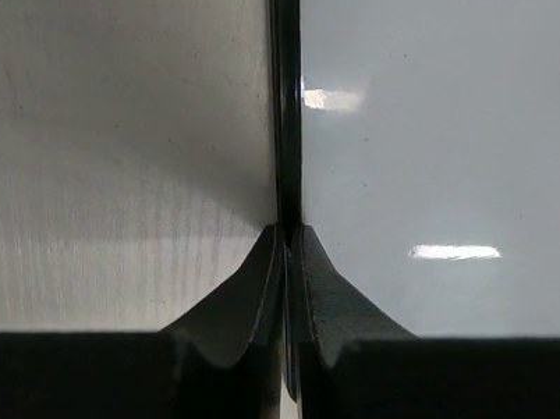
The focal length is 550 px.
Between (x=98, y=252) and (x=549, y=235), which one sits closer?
(x=98, y=252)

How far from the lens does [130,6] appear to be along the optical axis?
11.0 centimetres

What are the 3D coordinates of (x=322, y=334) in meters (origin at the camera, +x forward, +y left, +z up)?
(0.078, -0.006, -0.017)

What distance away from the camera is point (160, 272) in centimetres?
15.5

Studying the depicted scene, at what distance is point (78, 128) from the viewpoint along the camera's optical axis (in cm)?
12.4

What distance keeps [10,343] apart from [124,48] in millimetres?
92

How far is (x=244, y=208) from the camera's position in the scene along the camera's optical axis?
148 mm

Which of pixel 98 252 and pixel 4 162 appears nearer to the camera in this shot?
pixel 4 162

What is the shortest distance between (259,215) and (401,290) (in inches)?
2.43

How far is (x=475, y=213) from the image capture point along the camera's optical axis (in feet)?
0.552

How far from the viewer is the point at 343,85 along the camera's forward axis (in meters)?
0.132

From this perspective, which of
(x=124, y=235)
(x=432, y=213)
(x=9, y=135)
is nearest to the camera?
(x=9, y=135)

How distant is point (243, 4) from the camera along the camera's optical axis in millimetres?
115

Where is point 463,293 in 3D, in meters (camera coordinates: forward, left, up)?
(0.191, -0.064, -0.029)

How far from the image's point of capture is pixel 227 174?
0.140m

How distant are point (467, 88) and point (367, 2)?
0.038 metres

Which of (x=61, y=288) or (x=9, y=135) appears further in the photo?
(x=61, y=288)

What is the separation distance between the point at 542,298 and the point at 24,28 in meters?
0.190

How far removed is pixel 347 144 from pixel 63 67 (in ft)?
0.232

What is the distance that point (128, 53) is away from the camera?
0.381ft

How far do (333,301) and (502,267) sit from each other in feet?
0.382

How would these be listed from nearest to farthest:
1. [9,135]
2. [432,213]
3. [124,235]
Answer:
[9,135] → [124,235] → [432,213]

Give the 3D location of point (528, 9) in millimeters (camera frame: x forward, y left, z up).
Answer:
(131, -62, 50)
